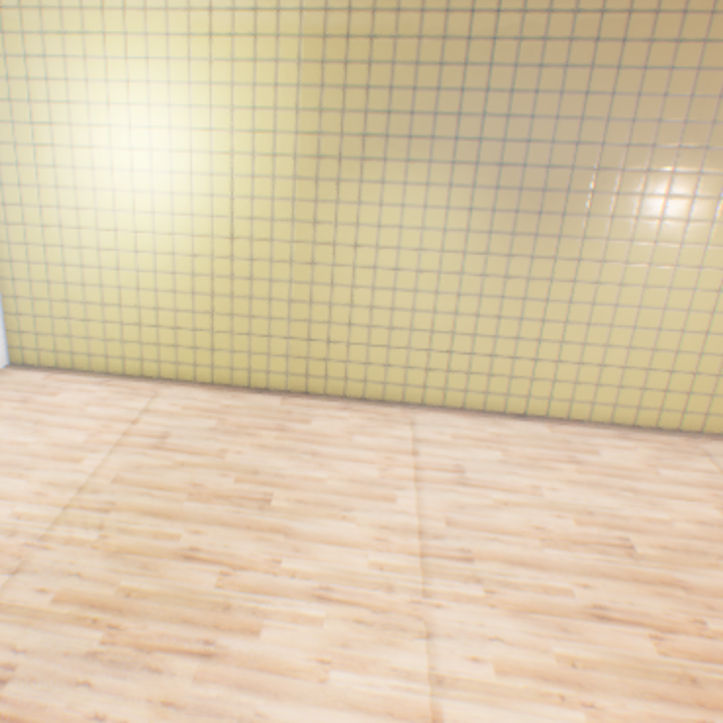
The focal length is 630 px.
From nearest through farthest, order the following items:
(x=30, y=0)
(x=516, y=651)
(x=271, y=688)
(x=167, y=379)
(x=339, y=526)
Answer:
(x=271, y=688)
(x=516, y=651)
(x=339, y=526)
(x=30, y=0)
(x=167, y=379)

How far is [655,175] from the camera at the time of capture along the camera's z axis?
661 centimetres

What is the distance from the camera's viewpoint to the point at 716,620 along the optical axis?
16.1 feet

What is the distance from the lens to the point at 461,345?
24.1 ft

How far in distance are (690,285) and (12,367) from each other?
7.90 metres

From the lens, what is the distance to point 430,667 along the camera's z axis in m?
4.17

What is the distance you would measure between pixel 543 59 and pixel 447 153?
3.89ft

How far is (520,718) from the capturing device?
393cm

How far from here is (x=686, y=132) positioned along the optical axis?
6.45 meters

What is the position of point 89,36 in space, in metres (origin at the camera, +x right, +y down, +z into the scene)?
(-2.89, -3.44, 6.14)

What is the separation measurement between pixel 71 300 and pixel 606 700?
258 inches

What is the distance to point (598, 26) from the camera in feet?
20.0

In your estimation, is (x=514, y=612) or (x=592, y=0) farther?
(x=592, y=0)

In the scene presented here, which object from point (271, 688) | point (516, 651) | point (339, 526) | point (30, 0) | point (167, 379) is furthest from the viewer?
point (167, 379)

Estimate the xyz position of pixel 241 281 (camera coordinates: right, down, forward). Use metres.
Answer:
(-1.42, -0.94, 7.13)

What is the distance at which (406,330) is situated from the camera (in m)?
7.30

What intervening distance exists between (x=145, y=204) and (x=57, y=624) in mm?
4542

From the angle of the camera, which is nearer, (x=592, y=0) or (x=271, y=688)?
(x=271, y=688)

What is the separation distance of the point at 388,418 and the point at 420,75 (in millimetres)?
3623

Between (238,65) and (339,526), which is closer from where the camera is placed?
(339,526)

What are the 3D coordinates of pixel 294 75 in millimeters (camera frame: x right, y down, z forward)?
(-713, -2929, 6276)

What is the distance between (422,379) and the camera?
7522 mm

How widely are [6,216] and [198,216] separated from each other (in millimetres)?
2388
